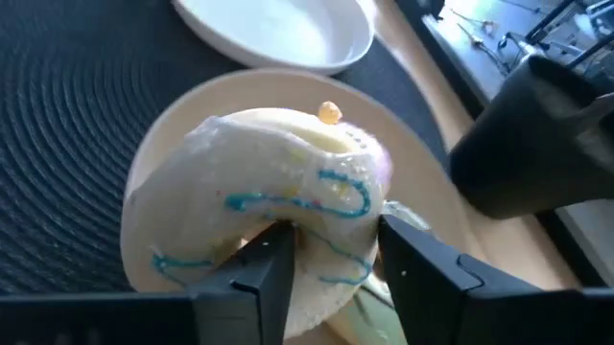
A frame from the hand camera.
To get the tool pointing straight at the white-iced donut at (x=278, y=207), which way do I go and by how much? Answer in a sentence.
You point straight at the white-iced donut at (x=278, y=207) after moving 2.0 centimetres to the left and 1.3 centimetres up.
